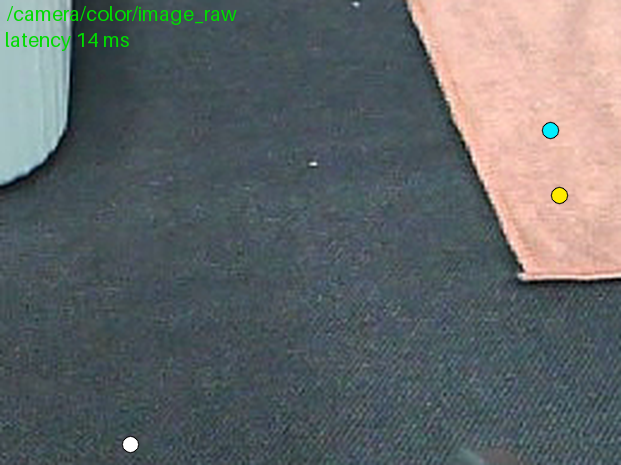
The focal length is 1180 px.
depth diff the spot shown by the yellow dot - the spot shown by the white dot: 94mm.
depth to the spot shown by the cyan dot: 517mm.
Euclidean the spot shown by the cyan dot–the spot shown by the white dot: 229mm.
